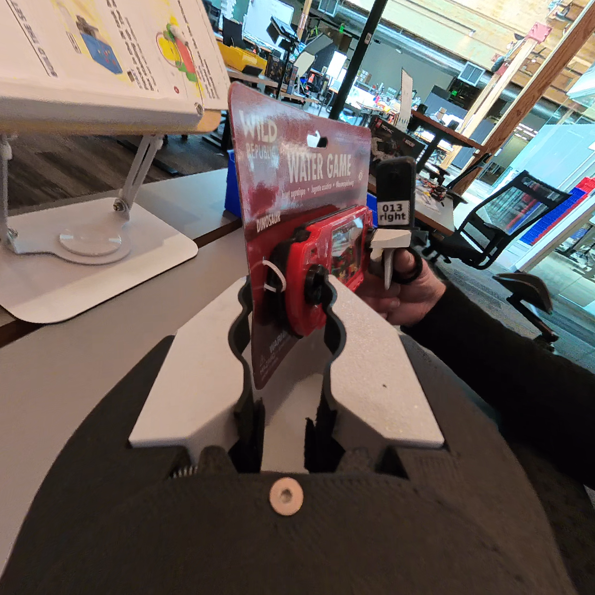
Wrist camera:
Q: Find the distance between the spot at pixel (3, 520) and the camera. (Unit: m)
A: I'd say 0.16 m.
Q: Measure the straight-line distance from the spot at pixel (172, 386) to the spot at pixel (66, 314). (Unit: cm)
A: Somewhere around 27 cm.
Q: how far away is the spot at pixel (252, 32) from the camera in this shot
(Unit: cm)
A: The depth is 456 cm.
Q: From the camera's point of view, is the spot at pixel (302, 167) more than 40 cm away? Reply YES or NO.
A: NO.
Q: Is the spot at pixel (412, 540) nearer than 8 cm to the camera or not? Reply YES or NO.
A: YES.
